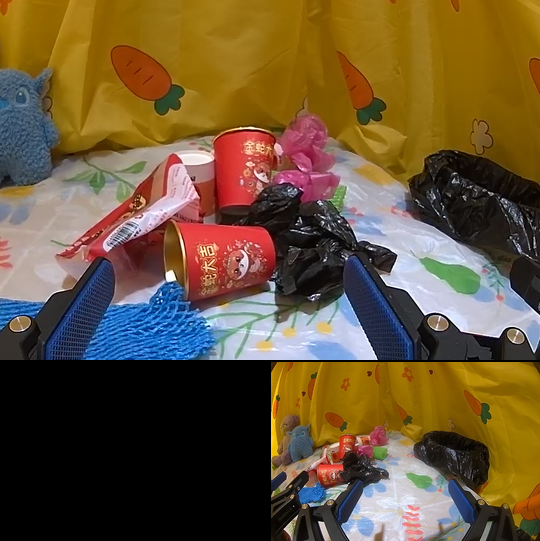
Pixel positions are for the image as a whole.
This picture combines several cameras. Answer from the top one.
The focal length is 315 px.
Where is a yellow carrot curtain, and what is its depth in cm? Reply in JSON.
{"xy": [233, 3], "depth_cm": 48.0}
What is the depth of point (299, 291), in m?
0.249
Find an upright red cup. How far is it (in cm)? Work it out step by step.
Pixel: (245, 168)
Edges: (243, 127), (248, 204)
Span in pixels = sqrt((248 - 243)**2 + (204 - 127)**2) = 77 px
Real span ~ 8.4 cm
Distance = focal length * real span / span in pixels = 315 * 8.4 / 77 = 34.4 cm
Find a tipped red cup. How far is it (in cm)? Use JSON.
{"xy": [220, 263], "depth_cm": 23.4}
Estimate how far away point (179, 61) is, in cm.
55.3
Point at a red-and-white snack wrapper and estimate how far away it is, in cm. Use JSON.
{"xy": [135, 222], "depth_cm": 23.7}
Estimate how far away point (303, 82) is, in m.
0.590
